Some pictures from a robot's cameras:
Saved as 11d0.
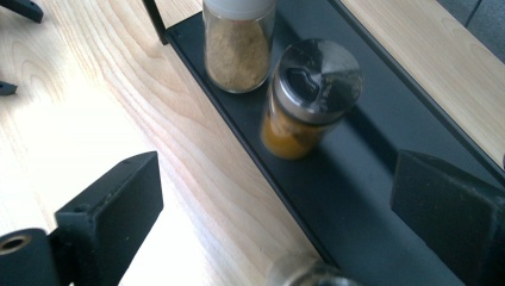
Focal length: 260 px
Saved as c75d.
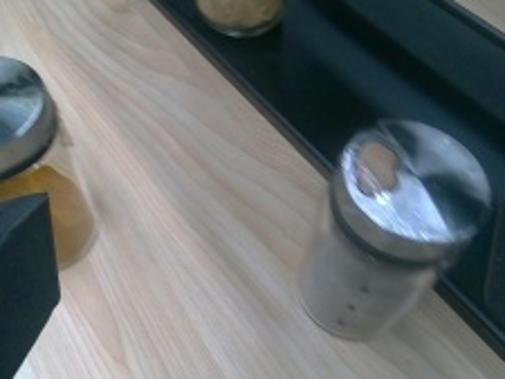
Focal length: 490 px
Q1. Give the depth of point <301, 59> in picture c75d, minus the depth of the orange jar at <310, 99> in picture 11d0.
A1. 0.183 meters

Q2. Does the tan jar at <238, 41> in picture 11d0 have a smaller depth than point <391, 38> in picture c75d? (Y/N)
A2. Y

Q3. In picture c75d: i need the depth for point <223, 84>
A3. 0.341 meters

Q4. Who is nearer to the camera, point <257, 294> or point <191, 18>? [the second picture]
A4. point <257, 294>

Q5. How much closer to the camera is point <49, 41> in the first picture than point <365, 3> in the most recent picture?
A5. 0.081 meters

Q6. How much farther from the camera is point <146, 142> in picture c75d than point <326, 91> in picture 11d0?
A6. 0.131 meters

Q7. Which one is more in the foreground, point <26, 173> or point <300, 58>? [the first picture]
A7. point <300, 58>

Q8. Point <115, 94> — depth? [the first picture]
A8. 0.298 meters

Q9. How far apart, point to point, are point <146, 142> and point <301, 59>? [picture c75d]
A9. 0.130 meters

